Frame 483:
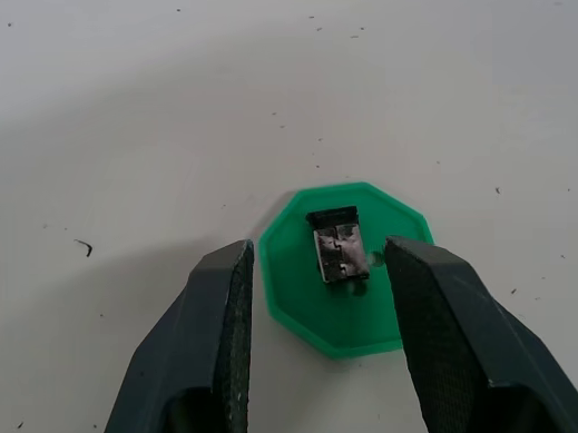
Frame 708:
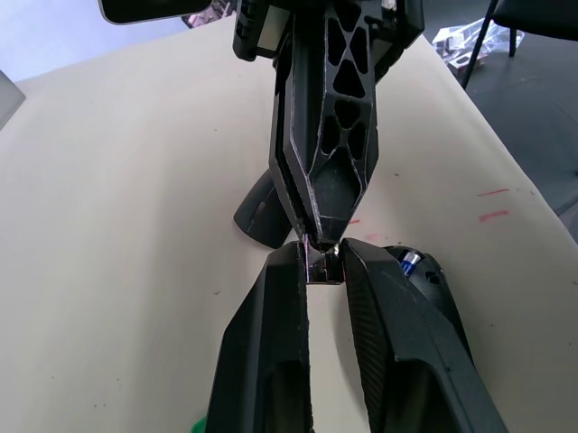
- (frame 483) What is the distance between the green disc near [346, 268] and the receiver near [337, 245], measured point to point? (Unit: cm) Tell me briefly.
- About 0.7 centimeters apart.
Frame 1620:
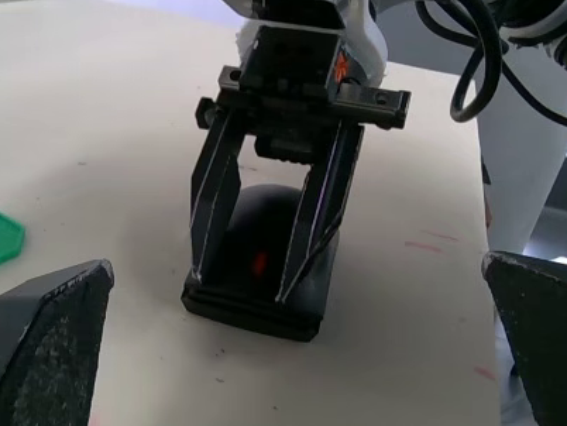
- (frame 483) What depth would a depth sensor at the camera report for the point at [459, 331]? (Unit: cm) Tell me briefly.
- Roughly 6.5 centimeters.
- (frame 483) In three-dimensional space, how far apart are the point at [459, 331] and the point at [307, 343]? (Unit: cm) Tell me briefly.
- Straight line: 5.5 centimeters.
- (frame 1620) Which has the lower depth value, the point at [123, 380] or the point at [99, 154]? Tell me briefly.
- The point at [123, 380] is in front.
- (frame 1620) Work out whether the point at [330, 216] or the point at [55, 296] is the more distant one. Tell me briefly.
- The point at [330, 216] is further away.
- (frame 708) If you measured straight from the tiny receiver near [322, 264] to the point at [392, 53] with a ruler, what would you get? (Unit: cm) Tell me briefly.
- My estimate is 8.9 centimeters.
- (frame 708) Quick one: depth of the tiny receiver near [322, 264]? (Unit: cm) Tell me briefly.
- Somewhere near 10.0 centimeters.
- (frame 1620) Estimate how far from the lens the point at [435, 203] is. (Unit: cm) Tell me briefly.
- The camera is 38.1 centimeters from the point at [435, 203].
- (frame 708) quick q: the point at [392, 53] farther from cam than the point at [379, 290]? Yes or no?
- yes
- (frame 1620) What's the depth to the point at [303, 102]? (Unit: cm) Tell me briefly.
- Looks like 22.4 centimeters.
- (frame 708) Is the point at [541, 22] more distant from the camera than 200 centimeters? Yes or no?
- no
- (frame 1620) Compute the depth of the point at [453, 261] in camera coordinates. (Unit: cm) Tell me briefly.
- The camera is 31.3 centimeters from the point at [453, 261].
